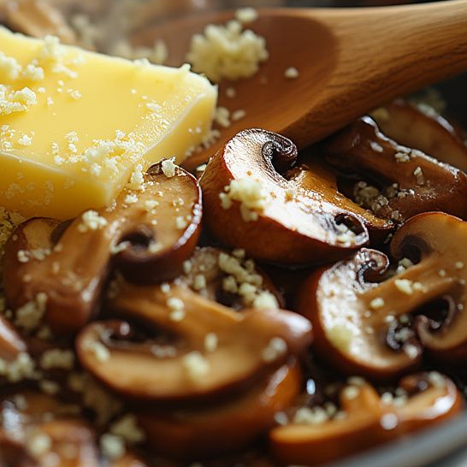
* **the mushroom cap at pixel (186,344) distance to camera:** 235mm
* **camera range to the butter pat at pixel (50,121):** 276mm
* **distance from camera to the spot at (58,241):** 256mm
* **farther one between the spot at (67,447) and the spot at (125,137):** The spot at (125,137)
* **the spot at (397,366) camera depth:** 242mm
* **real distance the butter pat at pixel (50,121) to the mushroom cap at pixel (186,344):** 57mm
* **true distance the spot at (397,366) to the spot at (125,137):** 62mm
